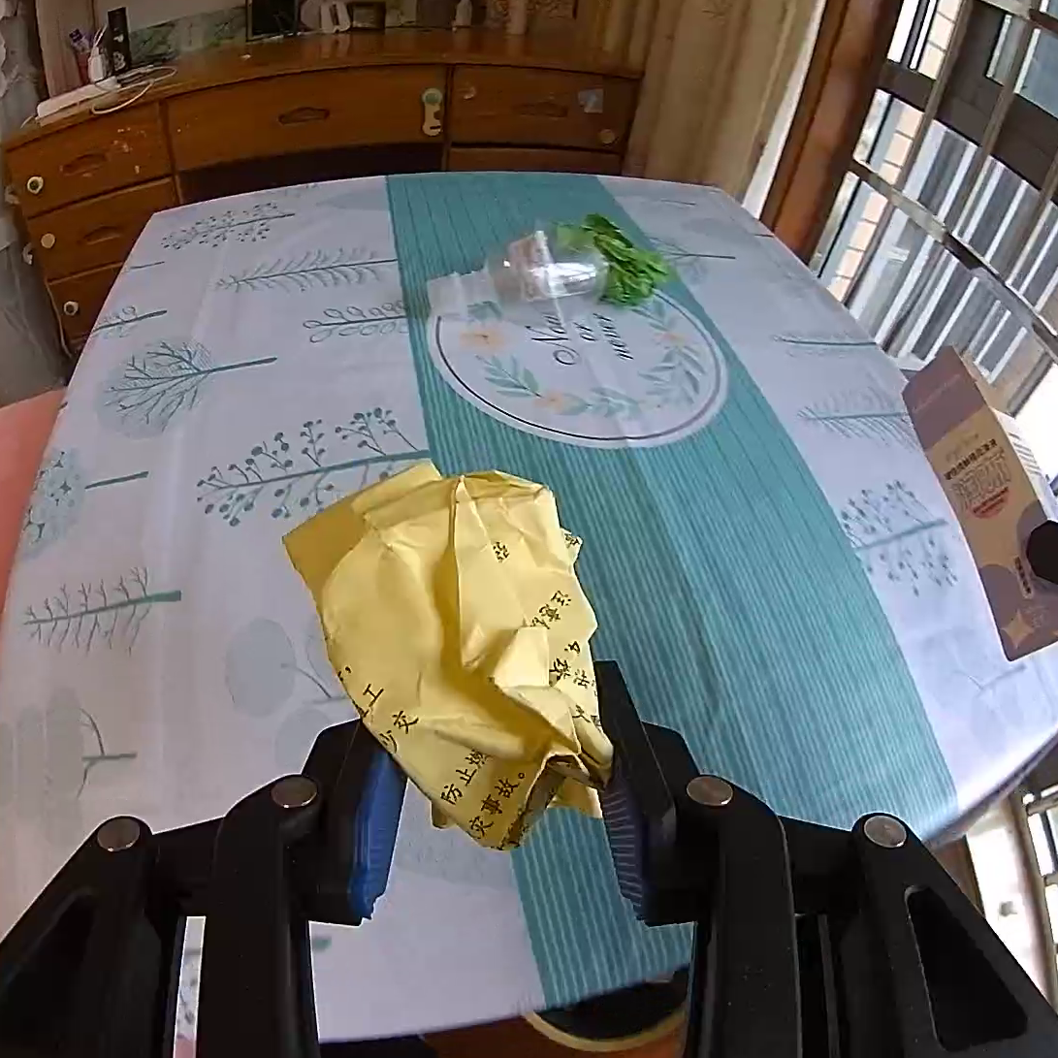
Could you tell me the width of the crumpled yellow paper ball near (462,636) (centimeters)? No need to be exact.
4 centimeters
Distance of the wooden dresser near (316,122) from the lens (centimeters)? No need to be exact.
81 centimeters
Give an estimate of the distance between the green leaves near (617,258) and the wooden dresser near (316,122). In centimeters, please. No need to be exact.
77 centimeters
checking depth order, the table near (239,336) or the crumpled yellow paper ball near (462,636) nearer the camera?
the crumpled yellow paper ball
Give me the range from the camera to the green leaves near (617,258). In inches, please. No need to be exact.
15 inches
